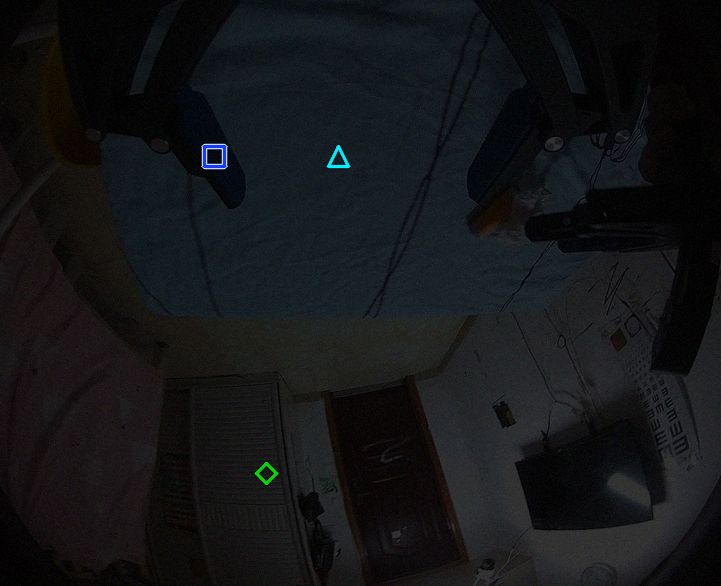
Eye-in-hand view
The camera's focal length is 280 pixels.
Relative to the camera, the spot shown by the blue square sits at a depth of 8.0 cm.
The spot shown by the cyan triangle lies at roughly 16.7 cm from the camera.
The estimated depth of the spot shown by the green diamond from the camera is 145.0 cm.
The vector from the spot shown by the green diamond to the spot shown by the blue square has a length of 201.8 cm.
